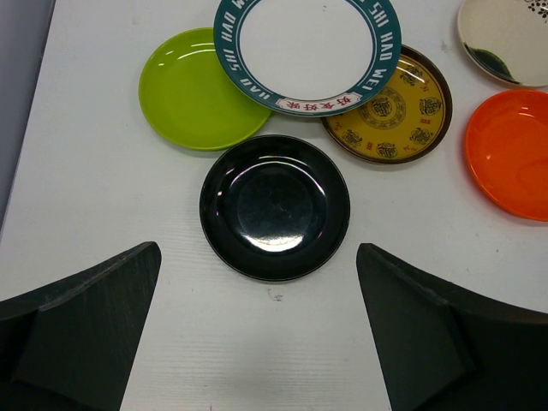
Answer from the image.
Taking depth into account, the white teal-rimmed plate at <305, 57> and the lime-green plate at <193, 104> are 13.4cm apart.
The real-world width of the black plate at <275, 200> is close to 14.7cm.
From where the picture was taken, the brown-and-yellow plate at <400, 124> is about 36.9cm away.
